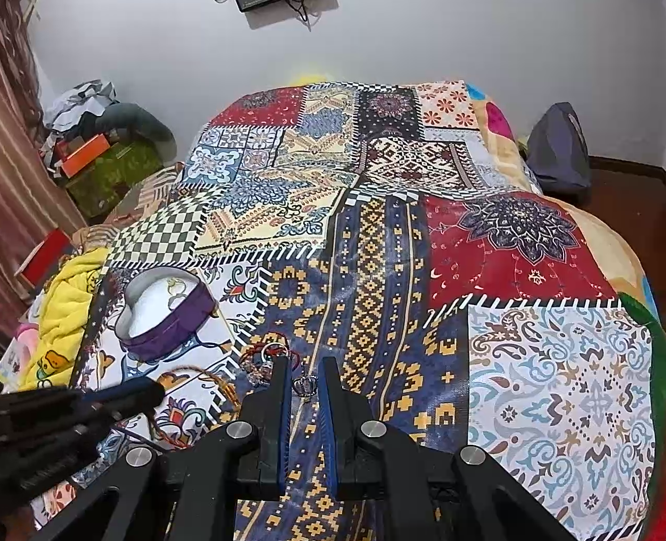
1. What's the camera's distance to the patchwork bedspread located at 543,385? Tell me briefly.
About 13.0 centimetres from the camera.
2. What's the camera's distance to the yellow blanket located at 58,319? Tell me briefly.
About 45.3 centimetres from the camera.
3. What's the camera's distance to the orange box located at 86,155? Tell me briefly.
About 119.6 centimetres from the camera.
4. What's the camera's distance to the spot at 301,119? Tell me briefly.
About 71.6 centimetres from the camera.
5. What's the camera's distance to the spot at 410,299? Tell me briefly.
About 24.7 centimetres from the camera.
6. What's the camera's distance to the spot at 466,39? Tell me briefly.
About 105.3 centimetres from the camera.
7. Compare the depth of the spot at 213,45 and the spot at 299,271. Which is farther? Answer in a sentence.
My answer is the spot at 213,45.
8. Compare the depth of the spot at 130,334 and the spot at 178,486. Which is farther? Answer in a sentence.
The spot at 130,334, it's more distant.
